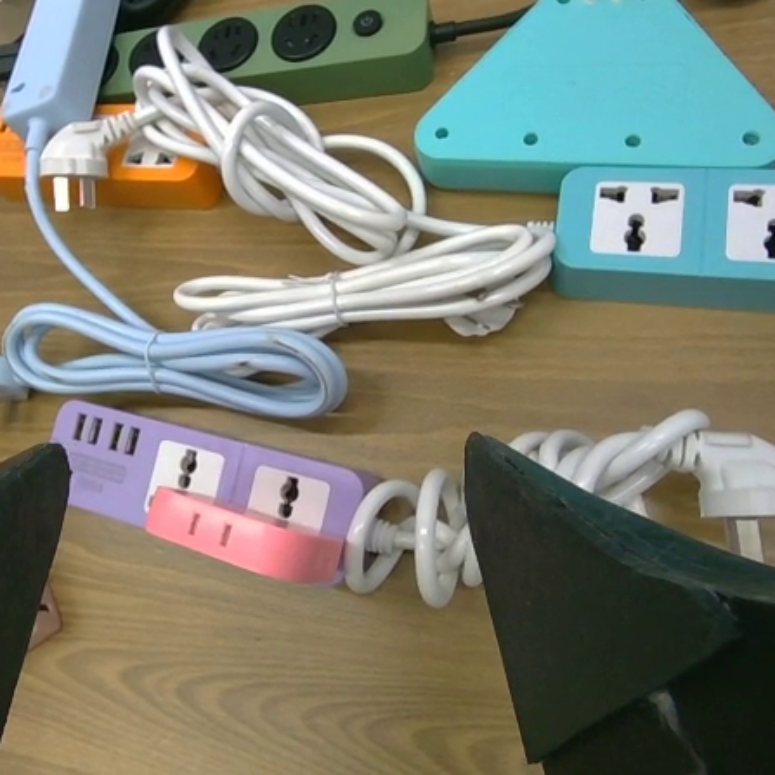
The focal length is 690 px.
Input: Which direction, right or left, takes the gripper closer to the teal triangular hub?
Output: right
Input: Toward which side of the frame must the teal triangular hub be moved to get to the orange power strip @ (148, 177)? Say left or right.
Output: left
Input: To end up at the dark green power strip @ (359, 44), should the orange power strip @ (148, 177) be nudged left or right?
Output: right
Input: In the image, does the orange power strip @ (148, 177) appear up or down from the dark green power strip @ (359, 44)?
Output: down
